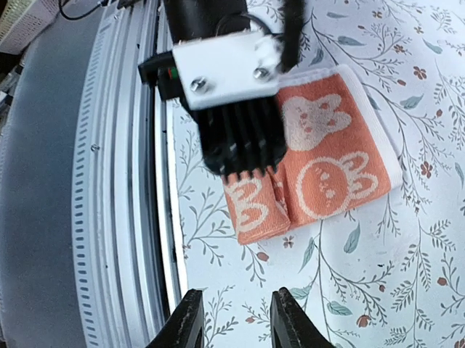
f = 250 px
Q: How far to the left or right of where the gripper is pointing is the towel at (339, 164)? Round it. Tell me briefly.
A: Should be 0.08 m right.
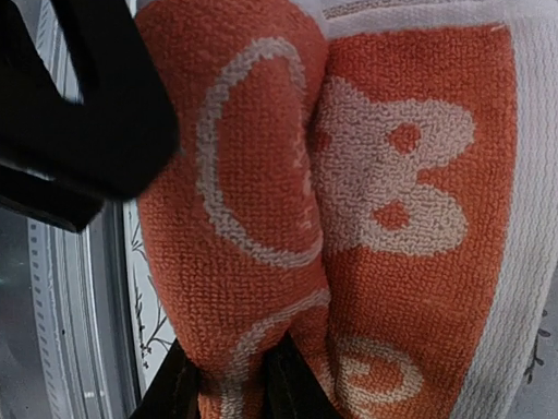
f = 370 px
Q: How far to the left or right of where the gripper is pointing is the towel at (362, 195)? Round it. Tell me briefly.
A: Should be 0.03 m right.
